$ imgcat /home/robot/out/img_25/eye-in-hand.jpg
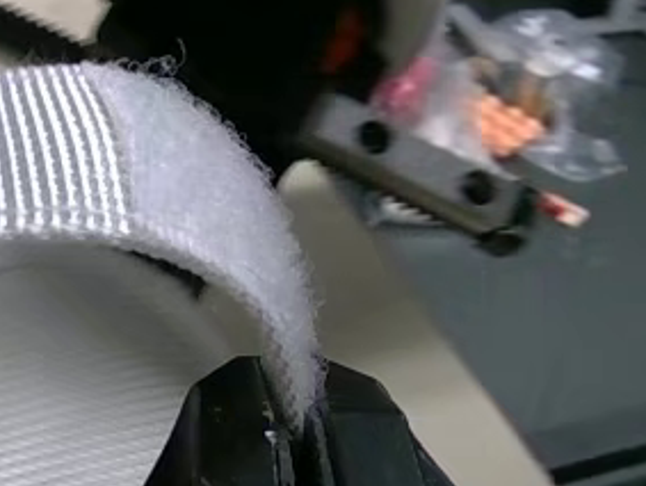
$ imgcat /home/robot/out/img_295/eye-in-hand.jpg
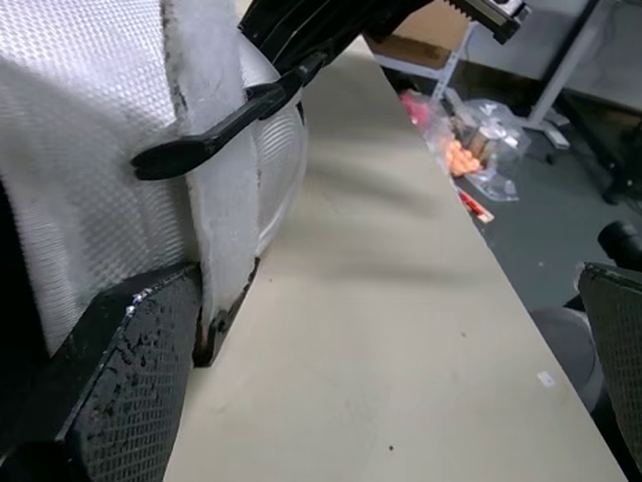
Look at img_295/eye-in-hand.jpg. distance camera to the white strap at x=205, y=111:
8.7 cm
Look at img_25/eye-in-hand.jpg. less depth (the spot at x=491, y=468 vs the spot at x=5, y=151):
the spot at x=5, y=151
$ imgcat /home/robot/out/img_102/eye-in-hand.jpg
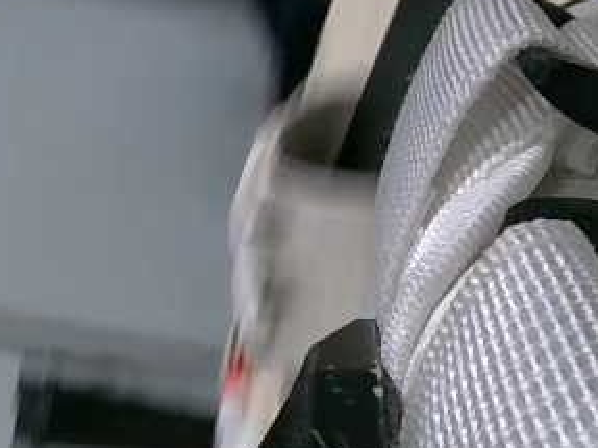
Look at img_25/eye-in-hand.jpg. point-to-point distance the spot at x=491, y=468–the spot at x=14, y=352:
13.4 cm
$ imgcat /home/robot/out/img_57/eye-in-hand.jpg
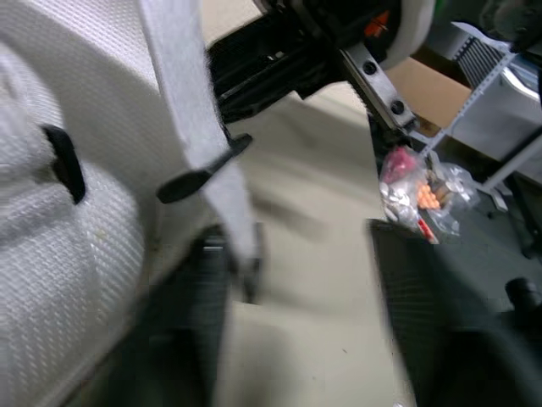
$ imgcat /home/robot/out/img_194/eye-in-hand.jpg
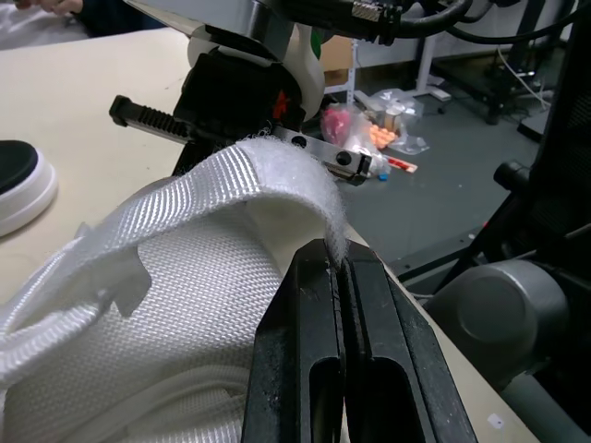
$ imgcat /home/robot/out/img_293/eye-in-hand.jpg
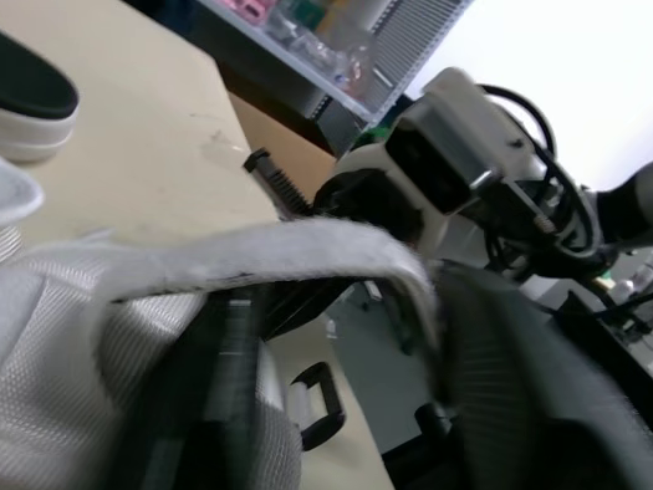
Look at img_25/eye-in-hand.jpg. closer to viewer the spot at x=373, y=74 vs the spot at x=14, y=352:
the spot at x=14, y=352
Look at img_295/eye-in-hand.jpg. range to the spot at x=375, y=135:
25.1 cm
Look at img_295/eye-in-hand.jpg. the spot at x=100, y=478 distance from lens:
6.1 cm
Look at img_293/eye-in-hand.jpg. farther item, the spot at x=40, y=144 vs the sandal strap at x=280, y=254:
the spot at x=40, y=144
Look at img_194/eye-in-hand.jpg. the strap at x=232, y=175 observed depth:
6.9 cm
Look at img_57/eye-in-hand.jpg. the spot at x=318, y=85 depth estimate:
15.6 cm
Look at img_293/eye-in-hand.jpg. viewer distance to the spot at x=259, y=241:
8.1 cm
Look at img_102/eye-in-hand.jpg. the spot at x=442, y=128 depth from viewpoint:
7.2 cm
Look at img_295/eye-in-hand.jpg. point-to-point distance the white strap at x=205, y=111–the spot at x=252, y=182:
2.5 cm
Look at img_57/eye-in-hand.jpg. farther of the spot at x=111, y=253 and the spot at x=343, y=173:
the spot at x=343, y=173
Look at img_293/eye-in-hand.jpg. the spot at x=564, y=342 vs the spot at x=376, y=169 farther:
the spot at x=376, y=169
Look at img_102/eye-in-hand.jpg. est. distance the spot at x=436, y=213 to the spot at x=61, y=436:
67.1 cm
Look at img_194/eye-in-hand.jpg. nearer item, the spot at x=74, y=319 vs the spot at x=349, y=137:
the spot at x=74, y=319
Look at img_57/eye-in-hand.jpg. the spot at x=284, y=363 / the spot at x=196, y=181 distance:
8.0 cm
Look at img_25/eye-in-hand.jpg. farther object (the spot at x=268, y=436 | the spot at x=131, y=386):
the spot at x=131, y=386
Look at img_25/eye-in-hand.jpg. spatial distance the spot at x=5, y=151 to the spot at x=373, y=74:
10.4 cm
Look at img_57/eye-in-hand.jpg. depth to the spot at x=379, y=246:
10.0 cm
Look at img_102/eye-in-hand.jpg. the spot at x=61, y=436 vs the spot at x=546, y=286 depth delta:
62.4 cm
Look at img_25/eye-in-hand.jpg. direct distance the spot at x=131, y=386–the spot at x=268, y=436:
3.5 cm
